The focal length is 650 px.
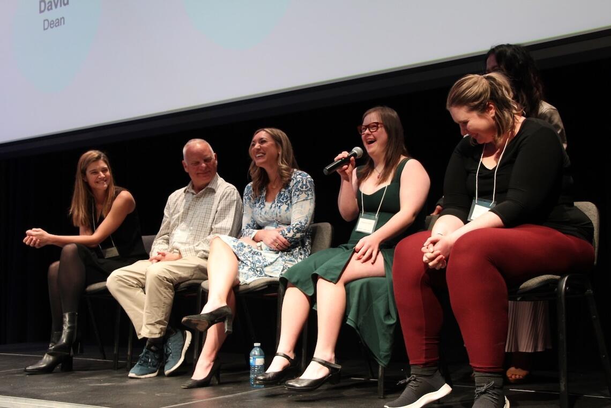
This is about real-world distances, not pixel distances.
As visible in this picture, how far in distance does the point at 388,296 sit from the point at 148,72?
223 centimetres

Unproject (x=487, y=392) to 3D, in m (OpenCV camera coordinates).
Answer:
(0.48, 0.50, 1.73)

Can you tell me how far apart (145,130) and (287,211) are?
4.67 ft

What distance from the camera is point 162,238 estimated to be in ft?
10.9

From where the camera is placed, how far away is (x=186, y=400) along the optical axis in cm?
224

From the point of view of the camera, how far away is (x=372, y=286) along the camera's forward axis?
7.54 feet

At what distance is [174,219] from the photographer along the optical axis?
3.30 metres

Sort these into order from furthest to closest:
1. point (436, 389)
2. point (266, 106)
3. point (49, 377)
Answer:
point (266, 106)
point (49, 377)
point (436, 389)

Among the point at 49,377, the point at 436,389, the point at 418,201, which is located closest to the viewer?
the point at 436,389

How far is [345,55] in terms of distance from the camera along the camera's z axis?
3111 millimetres

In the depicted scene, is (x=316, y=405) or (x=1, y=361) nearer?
(x=316, y=405)

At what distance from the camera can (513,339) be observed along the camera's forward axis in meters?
2.52

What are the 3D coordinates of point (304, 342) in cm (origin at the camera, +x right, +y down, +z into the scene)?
(0, 54, 257)

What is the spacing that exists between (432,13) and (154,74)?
66.7 inches

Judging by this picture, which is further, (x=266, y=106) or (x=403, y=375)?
(x=266, y=106)

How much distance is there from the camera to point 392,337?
2230 mm

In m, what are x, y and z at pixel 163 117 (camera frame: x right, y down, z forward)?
(-0.82, -0.50, 3.79)

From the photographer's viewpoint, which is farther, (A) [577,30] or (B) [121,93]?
(B) [121,93]

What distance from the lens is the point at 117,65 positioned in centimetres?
393

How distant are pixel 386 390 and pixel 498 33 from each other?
1.51 meters

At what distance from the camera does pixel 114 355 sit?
127 inches

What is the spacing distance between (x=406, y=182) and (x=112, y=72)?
7.38 ft

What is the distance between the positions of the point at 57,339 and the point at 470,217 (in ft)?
6.74
